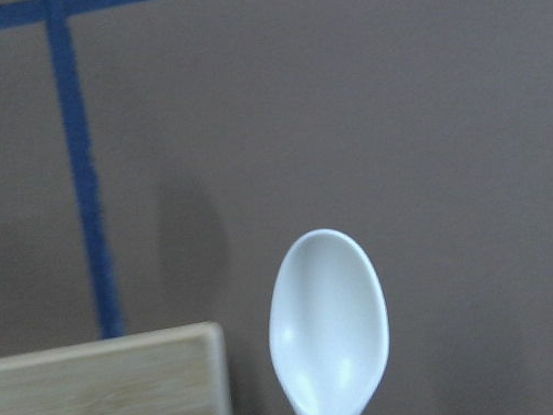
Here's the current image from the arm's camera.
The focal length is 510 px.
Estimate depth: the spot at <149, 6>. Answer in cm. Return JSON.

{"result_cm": 21.9}

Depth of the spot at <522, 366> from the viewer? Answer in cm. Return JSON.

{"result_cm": 21.5}

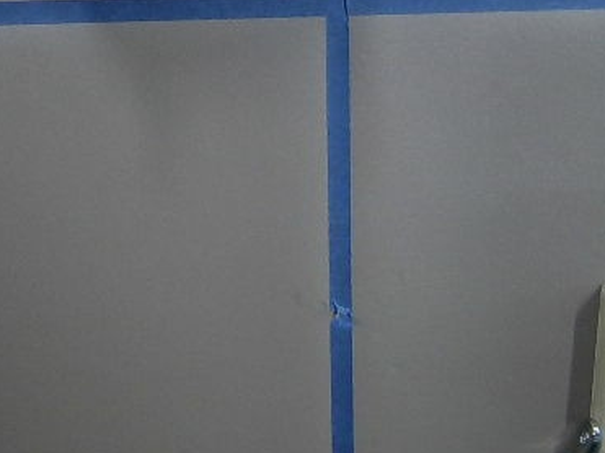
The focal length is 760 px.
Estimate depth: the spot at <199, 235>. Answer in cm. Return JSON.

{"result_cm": 33.5}

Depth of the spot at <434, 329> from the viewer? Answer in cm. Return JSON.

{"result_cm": 34.5}

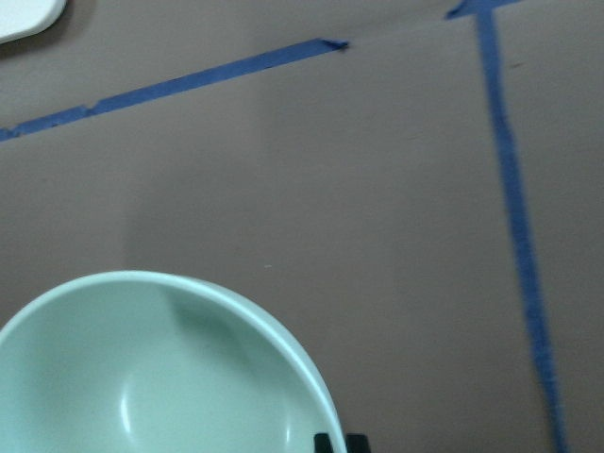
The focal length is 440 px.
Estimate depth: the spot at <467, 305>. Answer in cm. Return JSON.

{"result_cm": 23.8}

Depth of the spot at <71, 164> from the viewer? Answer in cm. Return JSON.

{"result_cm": 32.1}

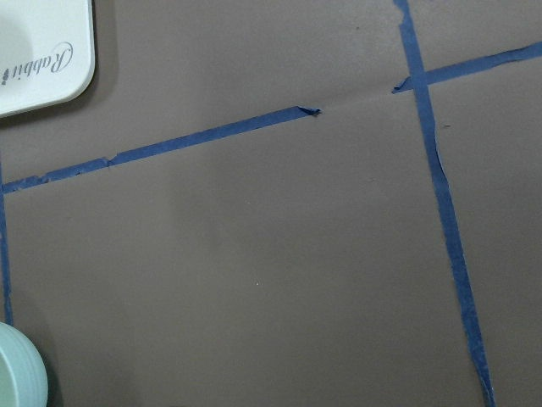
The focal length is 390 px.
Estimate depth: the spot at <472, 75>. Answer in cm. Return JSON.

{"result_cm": 27.5}

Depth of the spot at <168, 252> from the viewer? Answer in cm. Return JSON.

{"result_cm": 33.1}

